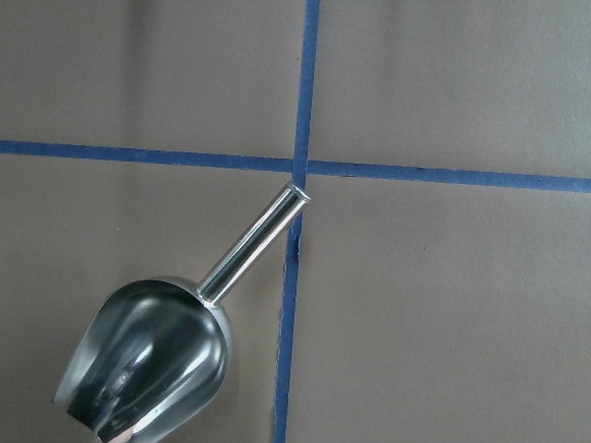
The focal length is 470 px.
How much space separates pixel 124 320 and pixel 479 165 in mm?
274

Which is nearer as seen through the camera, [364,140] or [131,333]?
[131,333]

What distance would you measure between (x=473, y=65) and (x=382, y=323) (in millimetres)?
202

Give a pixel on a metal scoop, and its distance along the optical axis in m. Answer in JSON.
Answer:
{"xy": [148, 368], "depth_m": 0.318}

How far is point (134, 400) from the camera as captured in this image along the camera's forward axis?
0.323 m

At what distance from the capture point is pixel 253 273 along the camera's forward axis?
0.351 metres

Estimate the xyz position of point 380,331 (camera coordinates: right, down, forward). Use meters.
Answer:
(0.063, 0.081, 0.345)

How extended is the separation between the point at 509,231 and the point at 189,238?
23.7cm

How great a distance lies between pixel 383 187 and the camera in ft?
1.140

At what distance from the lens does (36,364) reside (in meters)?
0.358

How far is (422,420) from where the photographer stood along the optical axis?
34.2 cm

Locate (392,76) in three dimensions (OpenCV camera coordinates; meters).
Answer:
(0.072, -0.107, 0.349)

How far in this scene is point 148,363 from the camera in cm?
31.7

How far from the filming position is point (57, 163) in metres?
0.361

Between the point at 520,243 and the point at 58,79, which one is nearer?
the point at 520,243

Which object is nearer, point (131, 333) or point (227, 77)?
point (131, 333)

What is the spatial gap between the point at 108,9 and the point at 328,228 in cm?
23.7

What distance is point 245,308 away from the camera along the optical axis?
0.351 meters
